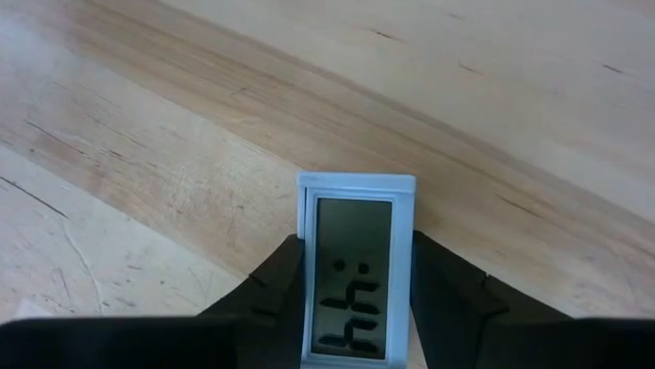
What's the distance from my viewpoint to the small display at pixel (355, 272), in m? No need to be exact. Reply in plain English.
The estimated depth of the small display at pixel (355, 272) from the camera is 0.09 metres.
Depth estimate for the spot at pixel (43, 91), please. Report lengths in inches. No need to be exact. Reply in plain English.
The distance between the lens and the spot at pixel (43, 91) is 4 inches.
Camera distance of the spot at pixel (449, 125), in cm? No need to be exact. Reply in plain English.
The depth of the spot at pixel (449, 125) is 10 centimetres.
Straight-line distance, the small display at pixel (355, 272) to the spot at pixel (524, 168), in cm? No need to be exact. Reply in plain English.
Measured point to point, the small display at pixel (355, 272) and the spot at pixel (524, 168) are 6 centimetres apart.
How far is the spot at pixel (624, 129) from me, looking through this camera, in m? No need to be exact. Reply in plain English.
From the lens, the spot at pixel (624, 129) is about 0.09 metres away.
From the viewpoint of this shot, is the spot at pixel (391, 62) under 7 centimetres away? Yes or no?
no
